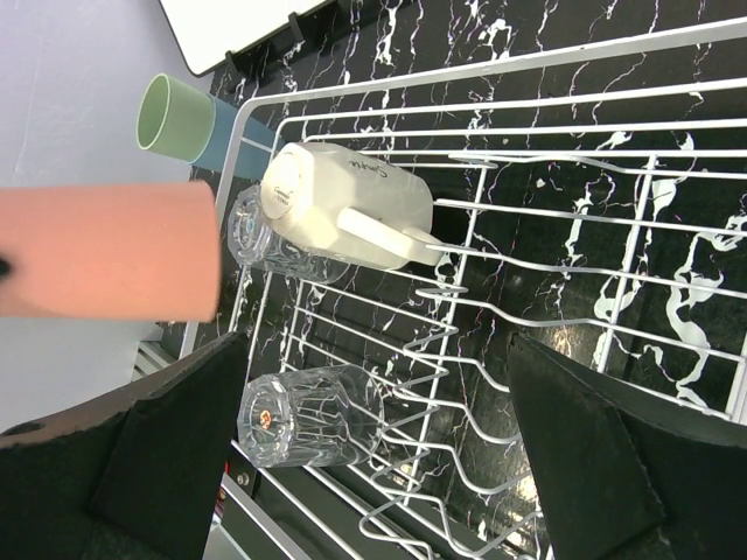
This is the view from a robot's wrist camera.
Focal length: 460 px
Would denying that the cream handled mug is to the left of the pale green cup at (177, 113) be a mistake?
Answer: no
To slide the pale green cup at (177, 113) away from the centre of the photo, which side of it should I push, left or right?
Answer: right
When the blue cup at (252, 162) is dragged toward the photo's centre, which side of it leads, left or right?
Answer: right
If depth is the z coordinate along the optical axis, pointing away from the lens, is the depth of the blue cup at (252, 162) lower than that of the cream handled mug?
Answer: no
